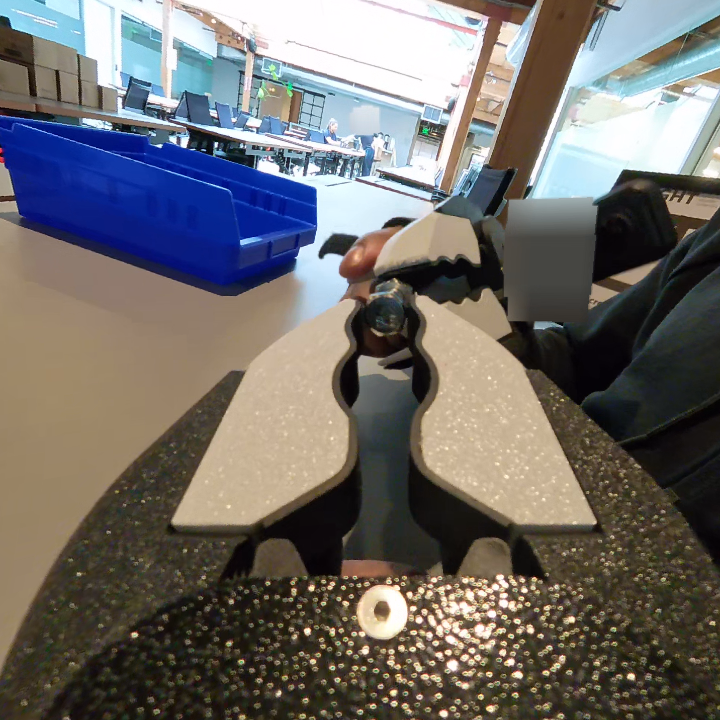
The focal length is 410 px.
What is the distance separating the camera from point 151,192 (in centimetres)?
41.3

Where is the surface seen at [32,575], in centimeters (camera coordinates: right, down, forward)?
(-12.0, 7.9, 16.4)

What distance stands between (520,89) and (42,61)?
2.375 m

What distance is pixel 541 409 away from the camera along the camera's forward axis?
0.279ft

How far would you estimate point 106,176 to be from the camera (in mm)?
419

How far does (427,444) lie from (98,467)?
0.198 meters

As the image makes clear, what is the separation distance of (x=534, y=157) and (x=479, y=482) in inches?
71.18

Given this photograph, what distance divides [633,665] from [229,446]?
0.067m

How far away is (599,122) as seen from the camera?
4.161 meters

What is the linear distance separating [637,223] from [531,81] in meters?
1.646

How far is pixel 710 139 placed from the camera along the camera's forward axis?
7.485 ft

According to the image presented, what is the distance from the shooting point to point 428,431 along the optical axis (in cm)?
8.1

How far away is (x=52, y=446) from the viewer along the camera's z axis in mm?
217

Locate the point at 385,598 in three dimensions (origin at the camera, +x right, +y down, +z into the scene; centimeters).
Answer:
(0.4, 3.0, 5.4)

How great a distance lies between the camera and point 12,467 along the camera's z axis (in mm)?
202

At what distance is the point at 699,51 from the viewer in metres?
3.112

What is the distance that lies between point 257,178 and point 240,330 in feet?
1.081

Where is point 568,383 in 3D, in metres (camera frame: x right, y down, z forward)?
(0.191, 0.021, 0.359)
